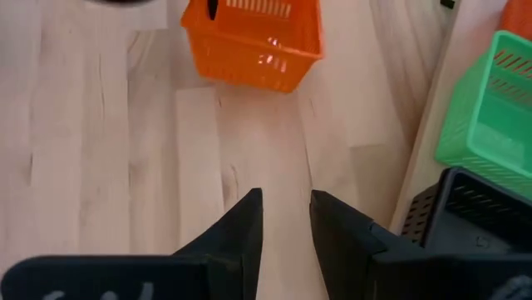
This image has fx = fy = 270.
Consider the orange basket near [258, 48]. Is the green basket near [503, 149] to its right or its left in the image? right
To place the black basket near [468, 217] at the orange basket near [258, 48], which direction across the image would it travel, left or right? left
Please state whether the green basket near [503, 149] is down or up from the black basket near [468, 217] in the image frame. up
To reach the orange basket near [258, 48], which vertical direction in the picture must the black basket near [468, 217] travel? up
